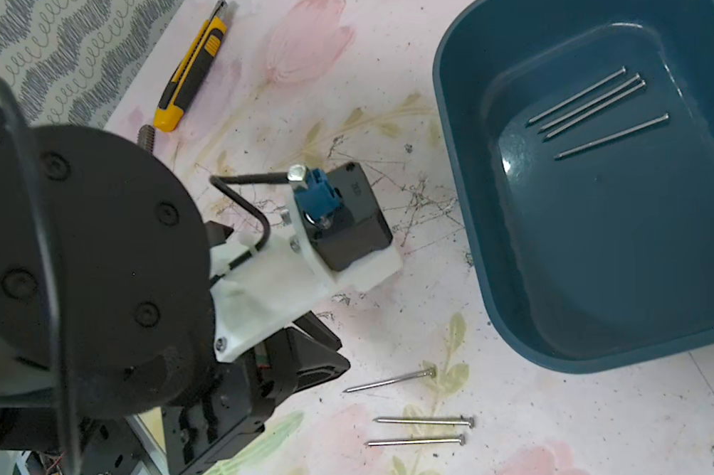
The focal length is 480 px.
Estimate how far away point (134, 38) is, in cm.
63.7
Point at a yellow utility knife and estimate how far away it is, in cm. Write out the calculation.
Pixel: (191, 71)
Edges: (160, 130), (227, 3)
Apparent span = √((227 - 160)² + (130 - 3)²) = 144 px
True span ≈ 16.1 cm
Depth = focal length × true span / apparent span = 480 × 16.1 / 144 = 53.7 cm
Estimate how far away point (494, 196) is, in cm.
34.2
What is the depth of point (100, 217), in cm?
12.6
